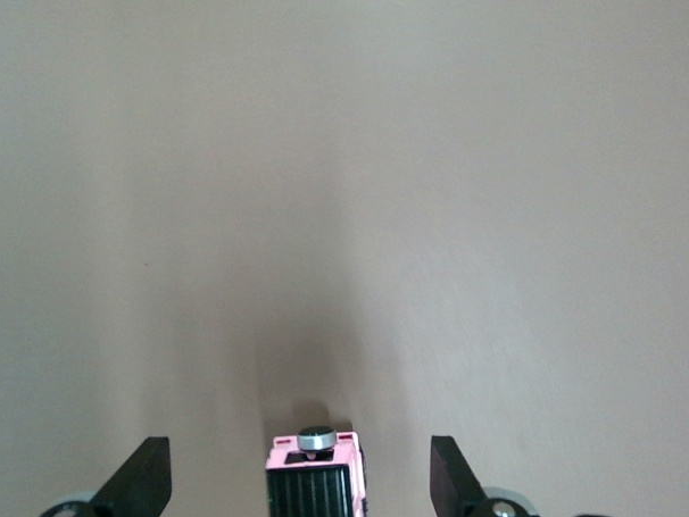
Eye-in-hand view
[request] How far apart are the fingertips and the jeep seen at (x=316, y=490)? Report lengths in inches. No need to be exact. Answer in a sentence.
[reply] I estimate 2in.
